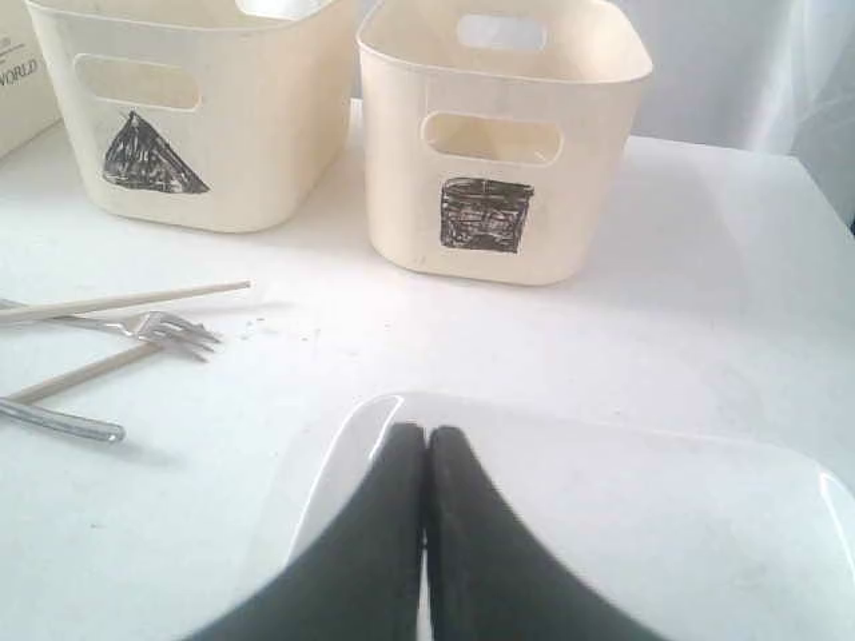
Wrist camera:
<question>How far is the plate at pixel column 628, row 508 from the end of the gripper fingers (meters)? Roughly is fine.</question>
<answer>0.23</answer>
